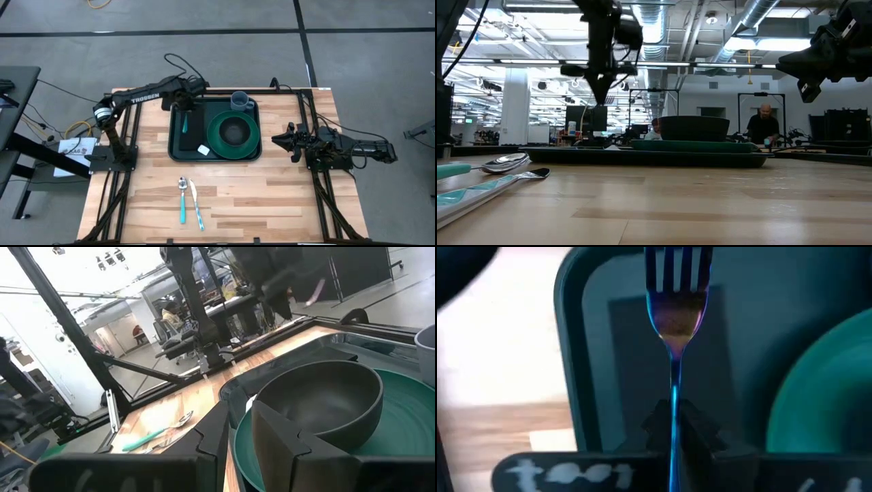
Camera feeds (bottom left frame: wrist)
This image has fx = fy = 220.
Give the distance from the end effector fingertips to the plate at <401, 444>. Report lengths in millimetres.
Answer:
244 millimetres.
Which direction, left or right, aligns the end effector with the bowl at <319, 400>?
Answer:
Right.
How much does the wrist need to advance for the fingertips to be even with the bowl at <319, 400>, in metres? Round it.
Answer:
0.19 metres.
